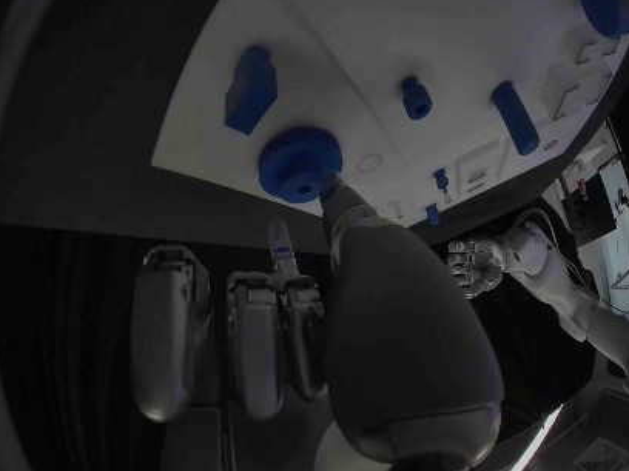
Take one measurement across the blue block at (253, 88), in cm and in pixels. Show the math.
Physical size: about 3.3 cm
Opposite edges: (238, 132), (267, 49)
Size in the image = sqrt((267 - 238)^2 + (132 - 49)^2) = 88 px
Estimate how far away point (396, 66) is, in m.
0.08
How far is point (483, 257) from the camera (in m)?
0.37
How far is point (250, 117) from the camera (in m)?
0.08
